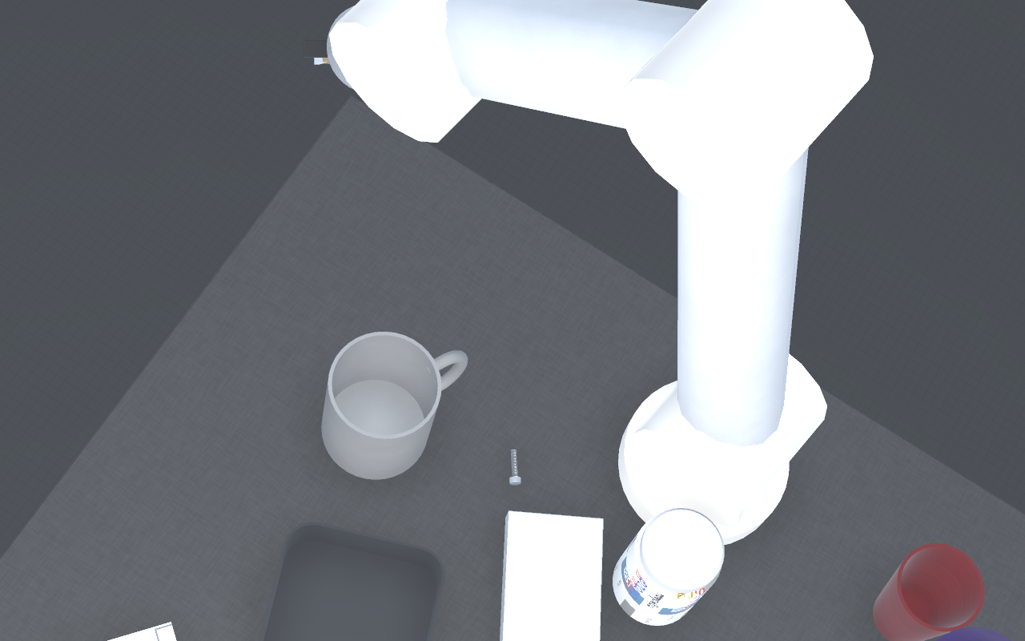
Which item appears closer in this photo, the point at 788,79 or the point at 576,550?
the point at 788,79

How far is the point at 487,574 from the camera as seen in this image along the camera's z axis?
5.404 ft

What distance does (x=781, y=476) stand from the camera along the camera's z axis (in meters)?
1.675

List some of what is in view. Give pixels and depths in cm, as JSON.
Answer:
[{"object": "cup", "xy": [930, 594], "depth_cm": 167.2}, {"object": "mug", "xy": [383, 403], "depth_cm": 168.4}]

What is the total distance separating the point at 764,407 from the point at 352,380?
362mm

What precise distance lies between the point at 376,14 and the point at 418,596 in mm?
513

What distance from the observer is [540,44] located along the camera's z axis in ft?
4.215

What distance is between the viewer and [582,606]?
1.626 meters

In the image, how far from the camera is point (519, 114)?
271.6 centimetres

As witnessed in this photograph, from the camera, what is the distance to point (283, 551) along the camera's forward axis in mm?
1581

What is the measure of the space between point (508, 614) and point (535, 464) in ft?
0.448

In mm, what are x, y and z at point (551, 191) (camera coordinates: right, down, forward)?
(51, -171, 2681)

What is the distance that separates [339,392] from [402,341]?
10.5 centimetres

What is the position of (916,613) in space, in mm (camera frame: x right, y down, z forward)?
(334, 242, 1680)

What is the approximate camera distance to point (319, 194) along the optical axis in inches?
68.88

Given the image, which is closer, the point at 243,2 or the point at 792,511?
the point at 792,511

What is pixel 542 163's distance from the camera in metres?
2.694

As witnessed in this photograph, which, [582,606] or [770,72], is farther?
[582,606]
